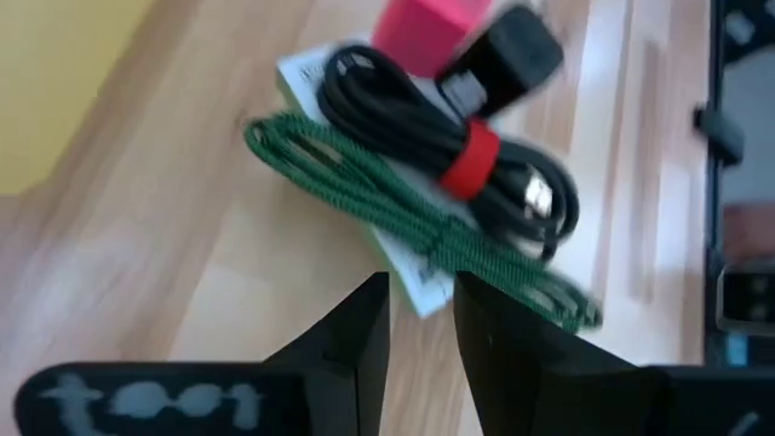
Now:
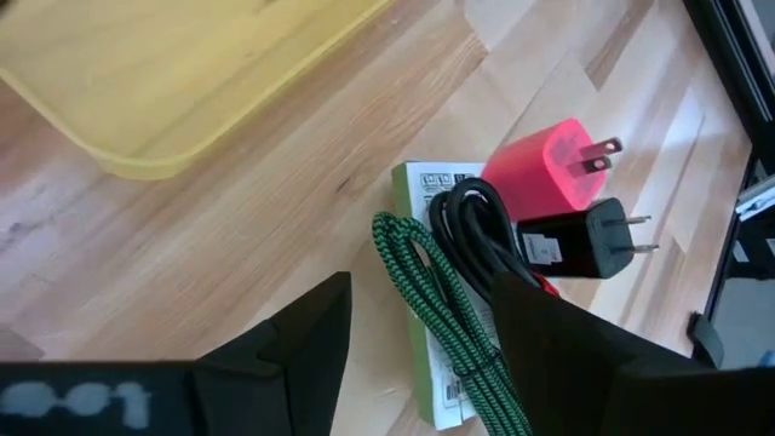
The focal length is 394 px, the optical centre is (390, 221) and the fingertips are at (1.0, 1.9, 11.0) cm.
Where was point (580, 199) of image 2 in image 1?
[472, 16]
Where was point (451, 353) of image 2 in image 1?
[404, 237]
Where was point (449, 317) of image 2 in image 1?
[388, 205]
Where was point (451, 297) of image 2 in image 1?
[382, 186]
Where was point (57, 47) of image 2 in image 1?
out of view
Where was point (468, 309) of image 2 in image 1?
[406, 190]
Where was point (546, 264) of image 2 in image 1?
[477, 107]
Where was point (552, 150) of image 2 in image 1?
out of view
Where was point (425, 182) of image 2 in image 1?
[307, 76]
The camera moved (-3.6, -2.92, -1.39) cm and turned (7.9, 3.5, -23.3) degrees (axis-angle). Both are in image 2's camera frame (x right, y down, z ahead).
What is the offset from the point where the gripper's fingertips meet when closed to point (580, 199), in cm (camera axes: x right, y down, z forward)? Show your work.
Same point in image 1: (472, 16)
Lens distortion: small
Without the rotation = (472, 16) rotated by (-7.9, -3.5, 23.3) degrees = (503, 122)
Parallax in x = 503 − 580 = -77 px
Pixels from centre = 503 − 390 = 113 px
Depth = (focal length × move right − pixels from centre × move ahead) / parallax = (394 × (-3.6) − 113 × (-1.39)) / (-77) = (-1418.4 − (-157.07)) / (-77) = -1261.33 / (-77) = 16.4 cm
Right of the camera = (x − centre x) × depth / focal length = (580 − 390) × 16.4 / 394 = 7.9 cm
Down from the camera = (y − centre y) × depth / focal length = (199 − 221) × 16.4 / 394 = -0.9 cm
From the fingertips = (right, down, depth) − fingertips = (7.9, -0.9, 16.4) − (1.0, 1.9, 11.0) = (6.9, -2.8, 5.4) cm
Between the fingers? no
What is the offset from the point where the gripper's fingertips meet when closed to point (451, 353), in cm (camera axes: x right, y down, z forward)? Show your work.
Same point in image 1: (404, 237)
Lens distortion: small
Without the rotation = (404, 237) rotated by (-7.9, -3.5, 23.3) degrees = (362, 290)
Parallax in x = 362 − 451 = -89 px
Pixels from centre = 362 − 390 = -28 px
Depth = (focal length × move right − pixels from centre × move ahead) / parallax = (394 × (-3.6) − (-28) × (-1.39)) / (-89) = (-1418.4 − 38.92) / (-89) = -1457.32 / (-89) = 16.4 cm
Right of the camera = (x − centre x) × depth / focal length = (451 − 390) × 16.4 / 394 = 2.5 cm
Down from the camera = (y − centre y) × depth / focal length = (353 − 221) × 16.4 / 394 = 5.5 cm
From the fingertips = (right, down, depth) − fingertips = (2.5, 5.5, 16.4) − (1.0, 1.9, 11.0) = (1.5, 3.6, 5.4) cm
Between the fingers? no
